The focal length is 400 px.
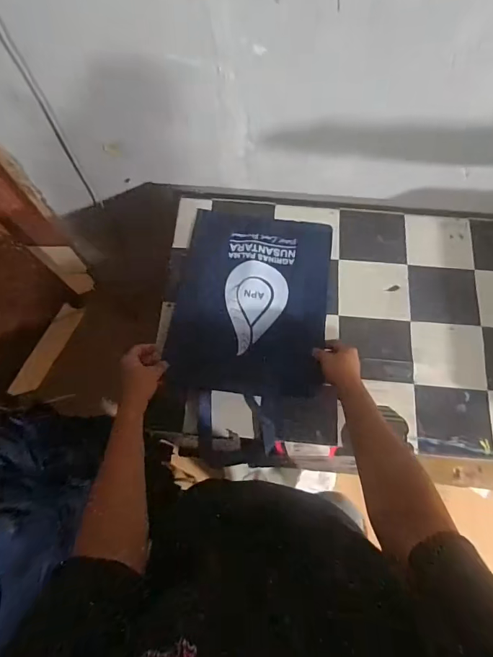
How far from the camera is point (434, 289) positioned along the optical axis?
837 mm

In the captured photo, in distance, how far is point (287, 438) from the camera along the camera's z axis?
0.729 metres

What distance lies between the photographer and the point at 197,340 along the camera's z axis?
30.70 inches

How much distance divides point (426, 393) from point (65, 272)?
55.35 inches

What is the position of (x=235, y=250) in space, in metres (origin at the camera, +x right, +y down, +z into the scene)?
(-0.023, -0.166, 0.857)

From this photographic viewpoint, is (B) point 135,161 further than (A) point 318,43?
Yes

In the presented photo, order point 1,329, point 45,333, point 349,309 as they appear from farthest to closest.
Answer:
point 45,333 → point 1,329 → point 349,309

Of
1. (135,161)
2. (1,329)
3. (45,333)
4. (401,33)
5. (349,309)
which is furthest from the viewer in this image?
(45,333)

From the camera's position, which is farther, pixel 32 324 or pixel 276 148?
pixel 32 324

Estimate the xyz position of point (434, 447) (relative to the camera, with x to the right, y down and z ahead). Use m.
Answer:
(0.342, 0.215, 0.736)

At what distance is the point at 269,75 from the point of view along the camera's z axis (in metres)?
0.708

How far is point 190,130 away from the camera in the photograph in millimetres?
859

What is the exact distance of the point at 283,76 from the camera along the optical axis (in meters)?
0.705

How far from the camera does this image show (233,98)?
2.507 feet

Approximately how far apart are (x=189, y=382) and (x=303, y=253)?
0.360 metres

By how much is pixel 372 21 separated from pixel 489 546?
63.42 inches

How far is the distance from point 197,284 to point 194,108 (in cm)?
34.8

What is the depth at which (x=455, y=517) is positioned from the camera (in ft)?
4.818

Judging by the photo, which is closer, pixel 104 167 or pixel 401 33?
pixel 401 33

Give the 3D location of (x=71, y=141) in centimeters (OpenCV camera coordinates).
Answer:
(-38.7, -41.4, 89.5)

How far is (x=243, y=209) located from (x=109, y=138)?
0.338 metres

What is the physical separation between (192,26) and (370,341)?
2.011 feet

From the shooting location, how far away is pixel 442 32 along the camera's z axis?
0.632 meters
